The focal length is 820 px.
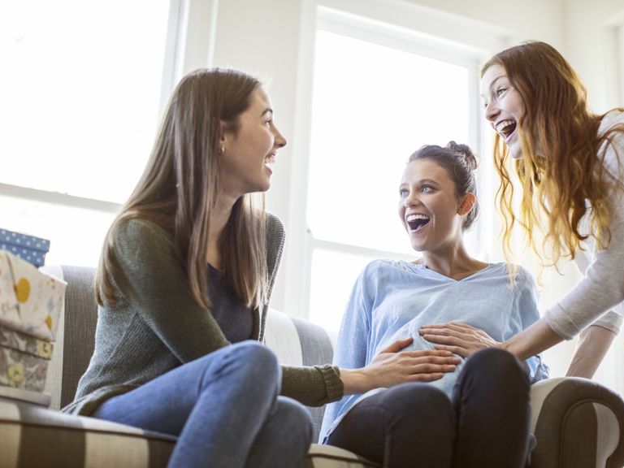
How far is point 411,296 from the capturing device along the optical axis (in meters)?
2.03

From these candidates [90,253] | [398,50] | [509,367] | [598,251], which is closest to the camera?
[509,367]

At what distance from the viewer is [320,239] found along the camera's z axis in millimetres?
3146

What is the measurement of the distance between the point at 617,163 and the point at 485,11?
6.49ft

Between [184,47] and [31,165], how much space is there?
0.69 metres

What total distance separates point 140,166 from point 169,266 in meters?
1.46

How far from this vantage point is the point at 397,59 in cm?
353

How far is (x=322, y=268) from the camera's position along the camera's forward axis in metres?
3.13

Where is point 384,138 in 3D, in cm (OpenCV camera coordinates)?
(30, -40, 341)

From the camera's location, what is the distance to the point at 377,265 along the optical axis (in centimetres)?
215

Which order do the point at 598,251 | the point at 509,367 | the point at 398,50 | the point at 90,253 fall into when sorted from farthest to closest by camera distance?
the point at 398,50
the point at 90,253
the point at 598,251
the point at 509,367

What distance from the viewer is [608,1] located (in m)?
3.51

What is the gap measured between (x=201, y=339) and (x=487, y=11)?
257 centimetres

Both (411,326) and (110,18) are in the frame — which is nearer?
(411,326)

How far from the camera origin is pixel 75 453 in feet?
4.21

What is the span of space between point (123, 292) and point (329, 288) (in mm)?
1616

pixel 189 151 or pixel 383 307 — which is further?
pixel 383 307

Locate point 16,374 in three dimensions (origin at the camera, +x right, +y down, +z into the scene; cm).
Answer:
(-50, 24, 139)

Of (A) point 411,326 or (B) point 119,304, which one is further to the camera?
(A) point 411,326

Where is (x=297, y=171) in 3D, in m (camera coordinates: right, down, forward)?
(-0.05, -0.24, 3.09)

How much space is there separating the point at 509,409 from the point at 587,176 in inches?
24.7

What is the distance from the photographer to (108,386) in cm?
153

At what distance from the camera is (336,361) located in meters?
2.05
